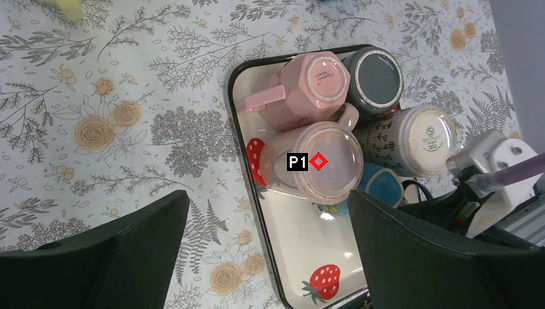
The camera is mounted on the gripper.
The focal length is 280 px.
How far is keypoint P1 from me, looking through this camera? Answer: 10.8 inches
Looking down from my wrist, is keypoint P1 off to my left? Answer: no
